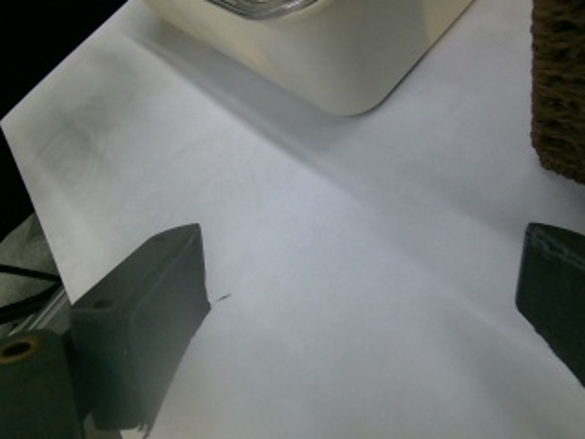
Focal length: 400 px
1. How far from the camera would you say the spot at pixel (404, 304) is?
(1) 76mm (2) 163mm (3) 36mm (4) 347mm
(2)
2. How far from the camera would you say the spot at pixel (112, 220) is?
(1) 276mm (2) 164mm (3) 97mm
(1)
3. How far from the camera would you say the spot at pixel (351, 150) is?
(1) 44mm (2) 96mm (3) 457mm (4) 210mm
(4)
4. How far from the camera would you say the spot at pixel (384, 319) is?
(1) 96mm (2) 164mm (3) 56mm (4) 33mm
(2)
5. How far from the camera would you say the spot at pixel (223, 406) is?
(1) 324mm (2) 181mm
(2)
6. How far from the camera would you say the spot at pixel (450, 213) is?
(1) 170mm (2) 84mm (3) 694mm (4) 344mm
(1)
